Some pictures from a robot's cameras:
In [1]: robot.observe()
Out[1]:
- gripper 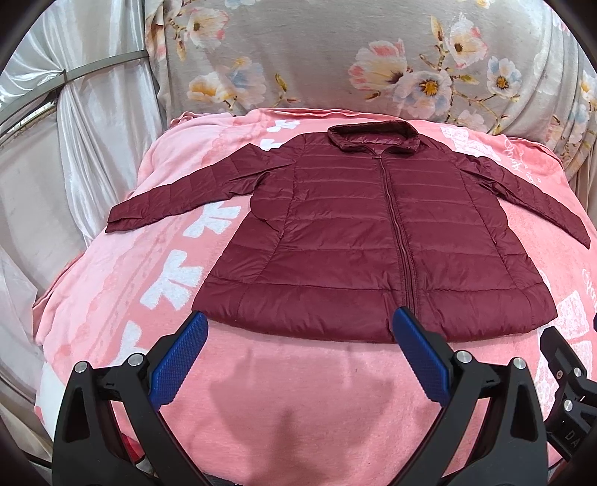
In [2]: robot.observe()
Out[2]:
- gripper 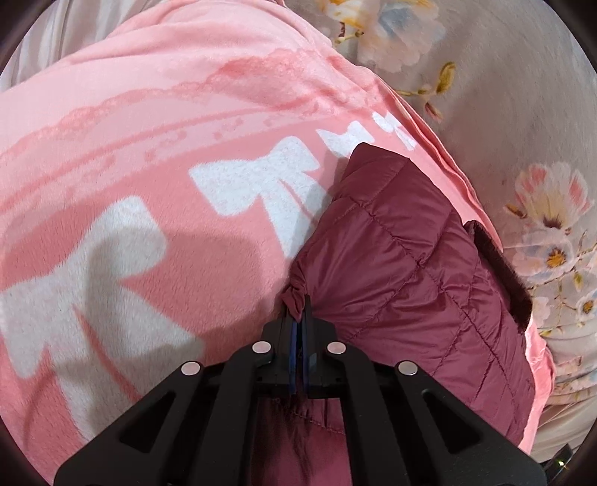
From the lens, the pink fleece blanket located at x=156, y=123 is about 12 centimeters away.
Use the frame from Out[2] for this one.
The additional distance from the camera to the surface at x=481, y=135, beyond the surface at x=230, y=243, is 17 centimeters.
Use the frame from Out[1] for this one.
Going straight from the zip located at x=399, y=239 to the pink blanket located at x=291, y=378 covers 22 centimeters.
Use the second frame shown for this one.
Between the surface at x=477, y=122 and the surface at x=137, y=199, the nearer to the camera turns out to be the surface at x=137, y=199.
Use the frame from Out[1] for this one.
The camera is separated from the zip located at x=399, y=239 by 29 centimeters.
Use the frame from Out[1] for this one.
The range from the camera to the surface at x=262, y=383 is 20 centimeters.
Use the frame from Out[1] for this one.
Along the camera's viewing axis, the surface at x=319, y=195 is 39 centimeters out.
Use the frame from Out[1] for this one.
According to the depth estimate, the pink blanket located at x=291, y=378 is 20 centimeters from the camera.
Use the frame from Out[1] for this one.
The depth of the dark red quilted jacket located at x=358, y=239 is 30 centimeters.
